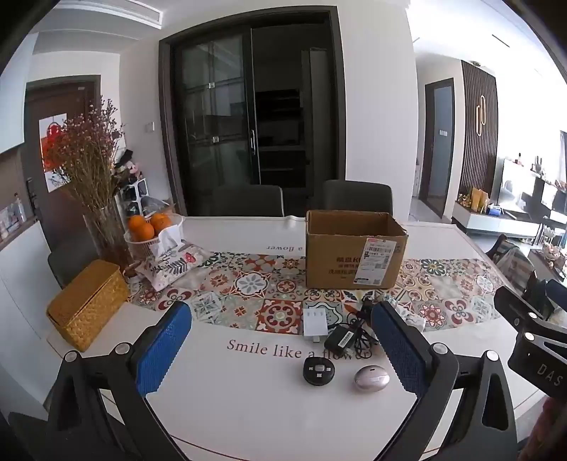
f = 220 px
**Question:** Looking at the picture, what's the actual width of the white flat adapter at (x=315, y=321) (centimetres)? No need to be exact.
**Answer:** Around 5 centimetres across.

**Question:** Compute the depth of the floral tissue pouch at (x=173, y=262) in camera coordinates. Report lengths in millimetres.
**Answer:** Approximately 572 millimetres.

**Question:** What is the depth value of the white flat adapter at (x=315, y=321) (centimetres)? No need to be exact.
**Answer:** 43 centimetres from the camera.

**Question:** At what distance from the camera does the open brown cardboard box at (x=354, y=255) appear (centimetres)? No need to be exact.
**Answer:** That's 47 centimetres.

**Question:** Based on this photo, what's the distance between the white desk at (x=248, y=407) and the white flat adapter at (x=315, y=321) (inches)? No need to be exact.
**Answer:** Around 9 inches, point to point.

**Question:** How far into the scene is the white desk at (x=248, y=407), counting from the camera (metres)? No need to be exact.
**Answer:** 0.28 metres or so.

